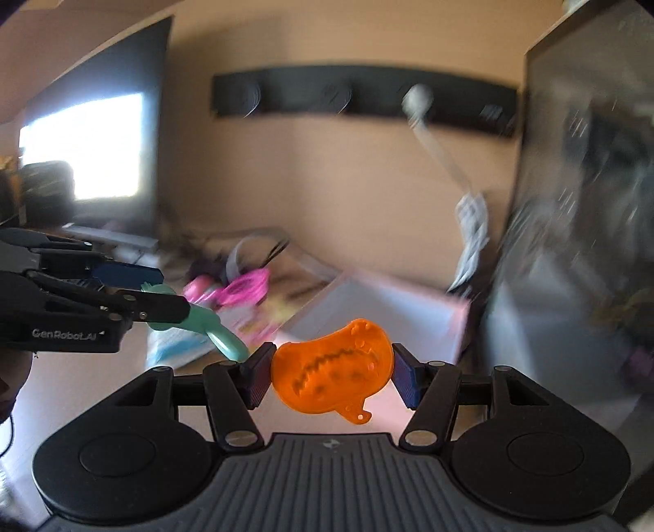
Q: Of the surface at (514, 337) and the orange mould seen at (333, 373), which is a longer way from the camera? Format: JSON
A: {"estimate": "surface at (514, 337)"}
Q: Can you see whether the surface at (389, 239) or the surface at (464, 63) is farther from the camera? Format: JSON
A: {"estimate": "surface at (389, 239)"}
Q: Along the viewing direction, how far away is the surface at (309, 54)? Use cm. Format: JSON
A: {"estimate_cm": 37.2}
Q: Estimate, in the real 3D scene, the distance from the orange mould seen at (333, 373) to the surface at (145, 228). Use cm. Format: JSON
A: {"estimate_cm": 48.3}
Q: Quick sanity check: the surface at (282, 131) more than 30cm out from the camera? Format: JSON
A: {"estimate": true}
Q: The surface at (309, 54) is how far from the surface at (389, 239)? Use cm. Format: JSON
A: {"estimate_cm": 32.4}
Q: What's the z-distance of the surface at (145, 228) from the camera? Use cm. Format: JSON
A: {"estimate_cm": 44.5}
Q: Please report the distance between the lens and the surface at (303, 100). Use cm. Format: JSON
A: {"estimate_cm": 39.7}
